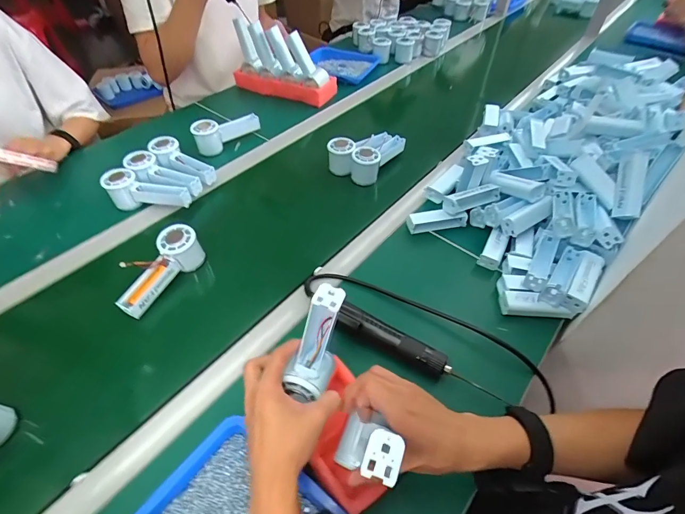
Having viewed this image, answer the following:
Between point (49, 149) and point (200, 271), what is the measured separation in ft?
1.479

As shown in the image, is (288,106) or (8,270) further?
(288,106)

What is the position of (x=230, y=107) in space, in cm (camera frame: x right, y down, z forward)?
(-31.5, -41.8, 101.4)

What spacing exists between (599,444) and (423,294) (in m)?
0.372

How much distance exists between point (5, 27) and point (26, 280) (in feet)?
2.032

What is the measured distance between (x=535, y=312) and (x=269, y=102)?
0.898m

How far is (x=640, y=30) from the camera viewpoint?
1368mm

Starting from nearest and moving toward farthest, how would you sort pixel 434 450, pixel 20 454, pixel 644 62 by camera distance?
pixel 434 450 < pixel 20 454 < pixel 644 62

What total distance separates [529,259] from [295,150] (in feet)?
2.037

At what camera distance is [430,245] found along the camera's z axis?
2.163ft

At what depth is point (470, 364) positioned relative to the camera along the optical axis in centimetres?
53.2

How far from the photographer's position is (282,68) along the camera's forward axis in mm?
1001

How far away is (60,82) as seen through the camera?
89.5cm

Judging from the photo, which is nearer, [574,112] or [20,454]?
[20,454]

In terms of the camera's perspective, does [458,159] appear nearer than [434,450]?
No

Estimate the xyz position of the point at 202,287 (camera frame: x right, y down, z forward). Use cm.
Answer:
(-25.2, 5.4, 65.4)

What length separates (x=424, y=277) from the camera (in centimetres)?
69.1

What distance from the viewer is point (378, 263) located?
68.5 cm

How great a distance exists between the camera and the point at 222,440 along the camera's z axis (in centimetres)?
41.4

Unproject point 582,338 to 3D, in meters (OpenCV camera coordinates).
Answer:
(0.329, 0.111, 0.498)

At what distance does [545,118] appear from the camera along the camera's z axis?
83.3cm

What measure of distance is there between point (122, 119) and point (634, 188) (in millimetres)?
2049

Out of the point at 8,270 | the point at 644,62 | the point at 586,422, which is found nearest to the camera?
the point at 586,422
